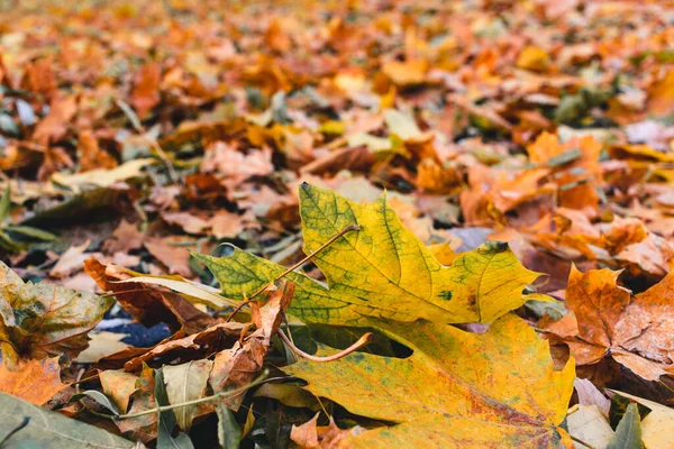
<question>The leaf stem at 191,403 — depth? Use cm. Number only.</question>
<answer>27.3</answer>
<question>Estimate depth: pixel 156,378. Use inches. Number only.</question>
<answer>11.3</answer>
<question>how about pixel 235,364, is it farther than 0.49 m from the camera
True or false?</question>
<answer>false</answer>
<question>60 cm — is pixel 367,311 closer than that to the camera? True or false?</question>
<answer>true</answer>
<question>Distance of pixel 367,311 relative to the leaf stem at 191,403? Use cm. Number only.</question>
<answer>8.5</answer>
